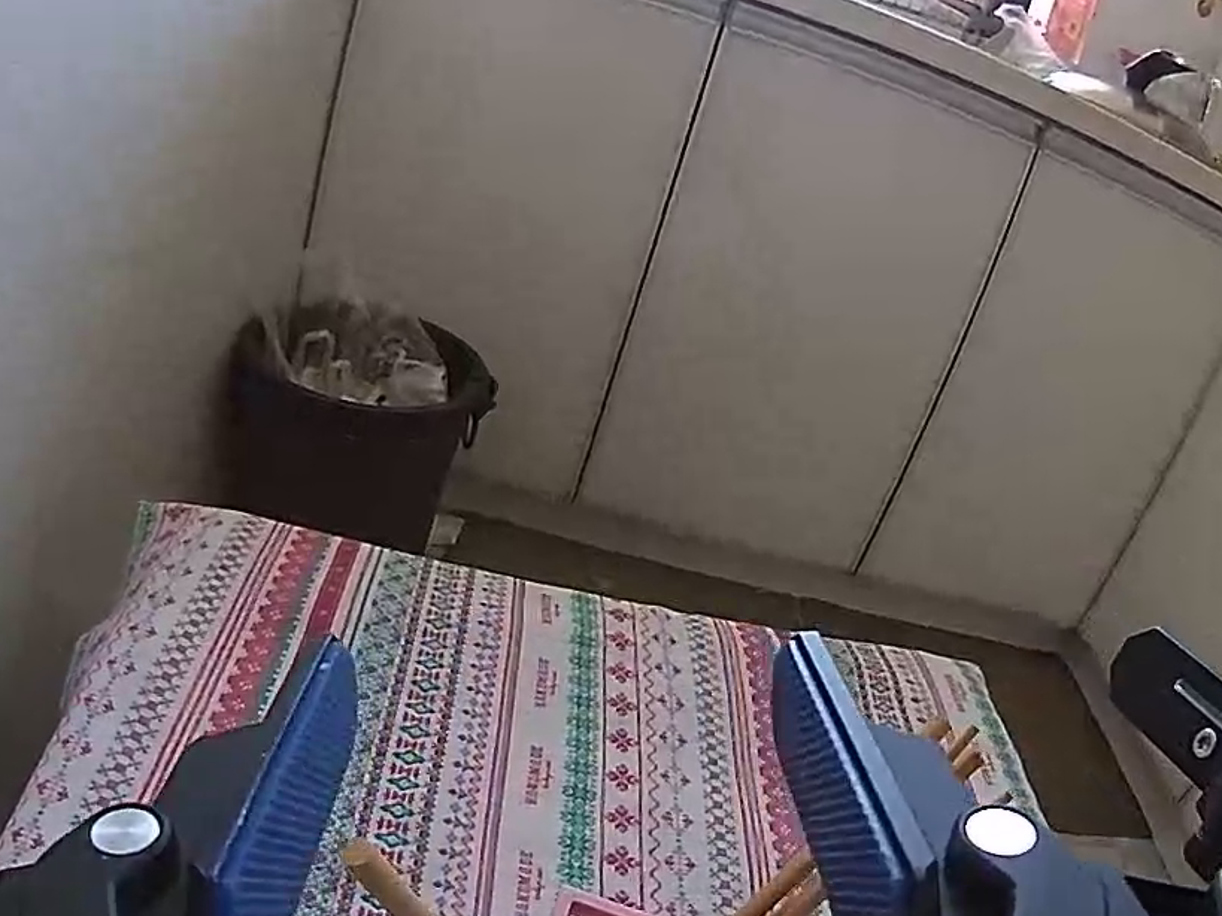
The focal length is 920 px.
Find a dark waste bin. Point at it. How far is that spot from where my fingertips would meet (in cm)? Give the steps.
Where the fingertips would meet: pixel (568, 669), depth ≈ 13.1 cm
Dark waste bin: pixel (317, 458), depth ≈ 87.8 cm
Forward = object depth - fingertip depth = 87.8 - 13.1 = 74.7 cm
Right of the fingertips ≈ -24.8 cm
Down from the fingertips ≈ -0.6 cm
Total distance = √(forward² + right² + down²) = √(74.7² + (-24.8)² + (-0.6)²) = 78.7 cm
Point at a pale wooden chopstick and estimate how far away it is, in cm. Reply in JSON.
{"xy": [366, 863], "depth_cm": 18.3}
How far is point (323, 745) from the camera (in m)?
0.10
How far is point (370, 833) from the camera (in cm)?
41.1
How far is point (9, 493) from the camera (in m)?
0.52
